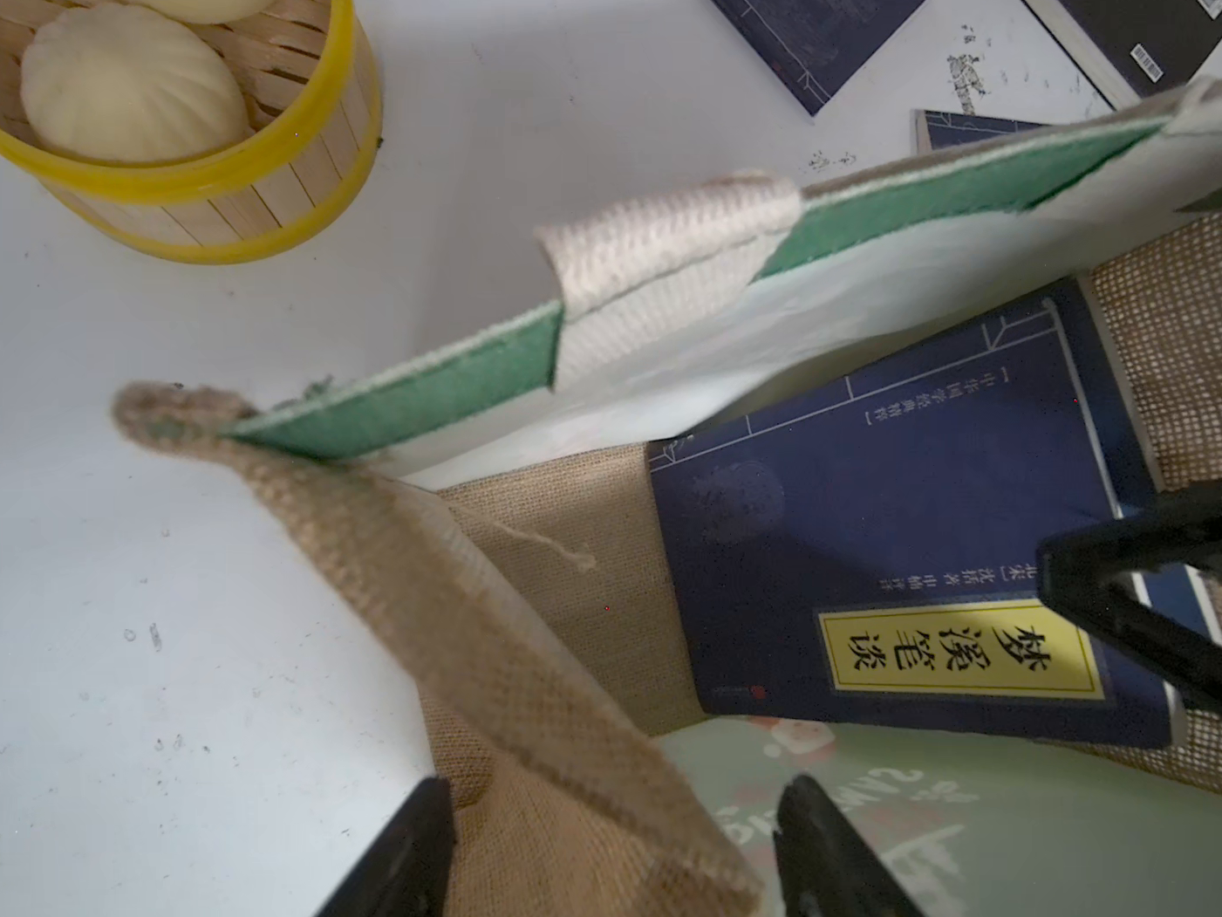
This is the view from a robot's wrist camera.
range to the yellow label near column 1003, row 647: 8 in
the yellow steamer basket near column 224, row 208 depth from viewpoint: 10 in
